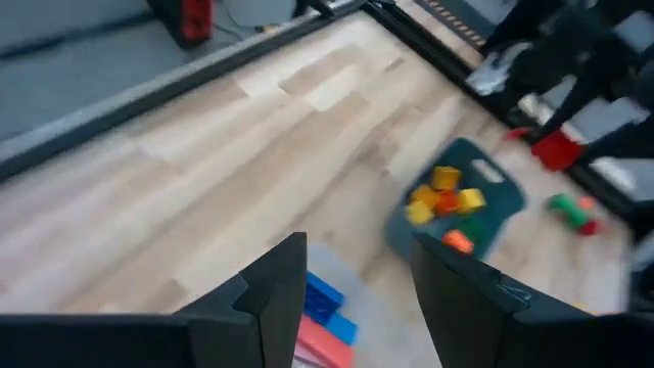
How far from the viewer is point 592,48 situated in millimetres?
271

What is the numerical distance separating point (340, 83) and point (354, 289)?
0.36 metres

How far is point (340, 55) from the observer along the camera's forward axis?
62.5 cm

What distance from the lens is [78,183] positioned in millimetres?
360

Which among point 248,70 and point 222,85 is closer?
point 222,85

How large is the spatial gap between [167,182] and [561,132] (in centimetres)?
42.3

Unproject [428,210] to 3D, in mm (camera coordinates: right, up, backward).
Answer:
(139, -32, -465)

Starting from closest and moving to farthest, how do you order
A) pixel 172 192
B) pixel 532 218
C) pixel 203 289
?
pixel 203 289, pixel 172 192, pixel 532 218

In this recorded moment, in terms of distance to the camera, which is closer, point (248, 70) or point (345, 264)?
point (345, 264)

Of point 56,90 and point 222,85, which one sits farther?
point 56,90

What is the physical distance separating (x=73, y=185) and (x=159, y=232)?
0.347 ft

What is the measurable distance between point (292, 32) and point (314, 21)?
0.06 m

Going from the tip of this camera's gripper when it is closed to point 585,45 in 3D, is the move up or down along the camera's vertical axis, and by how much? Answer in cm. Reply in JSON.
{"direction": "up", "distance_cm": 13.7}

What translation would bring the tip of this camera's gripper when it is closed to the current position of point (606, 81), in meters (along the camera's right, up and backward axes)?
(0.224, 0.109, -0.168)

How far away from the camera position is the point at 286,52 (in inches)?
22.73

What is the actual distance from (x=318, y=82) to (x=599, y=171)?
631mm

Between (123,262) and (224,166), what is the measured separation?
0.520ft

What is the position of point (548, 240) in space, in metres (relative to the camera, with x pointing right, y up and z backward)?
(0.378, -0.092, -0.568)

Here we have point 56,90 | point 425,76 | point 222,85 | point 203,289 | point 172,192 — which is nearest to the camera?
point 203,289

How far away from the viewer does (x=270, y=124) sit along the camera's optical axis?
1.605ft

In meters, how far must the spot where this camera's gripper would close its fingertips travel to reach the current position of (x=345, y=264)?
0.32

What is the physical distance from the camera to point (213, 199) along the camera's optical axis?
0.40 meters

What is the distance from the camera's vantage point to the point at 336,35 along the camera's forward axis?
652mm

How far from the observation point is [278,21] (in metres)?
1.96

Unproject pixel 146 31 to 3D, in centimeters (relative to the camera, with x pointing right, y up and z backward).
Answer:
(-89.5, 76.3, -160.2)

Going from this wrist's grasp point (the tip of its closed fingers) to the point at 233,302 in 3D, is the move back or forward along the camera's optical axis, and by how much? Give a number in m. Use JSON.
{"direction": "back", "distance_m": 0.047}

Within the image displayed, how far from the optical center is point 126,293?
32.5cm
